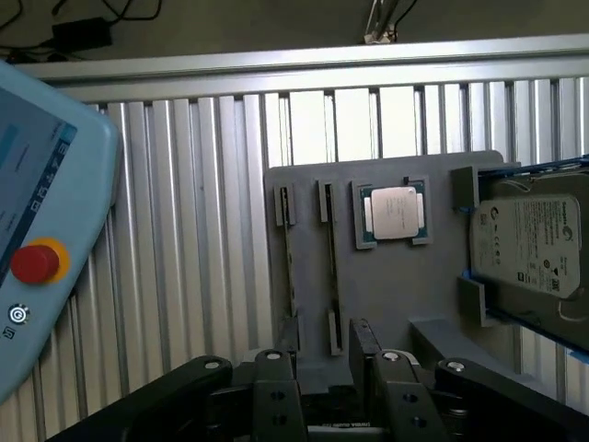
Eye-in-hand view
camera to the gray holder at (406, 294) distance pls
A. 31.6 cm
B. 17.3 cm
A
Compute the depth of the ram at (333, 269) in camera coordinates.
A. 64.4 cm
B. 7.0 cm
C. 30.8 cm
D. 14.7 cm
C
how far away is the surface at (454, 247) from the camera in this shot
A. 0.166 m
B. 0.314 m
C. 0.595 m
B
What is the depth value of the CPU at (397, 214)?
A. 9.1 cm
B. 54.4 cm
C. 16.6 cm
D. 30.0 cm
D
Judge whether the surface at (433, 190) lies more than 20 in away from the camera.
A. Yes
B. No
B
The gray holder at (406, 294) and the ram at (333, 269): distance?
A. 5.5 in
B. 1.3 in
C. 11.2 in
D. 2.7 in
D
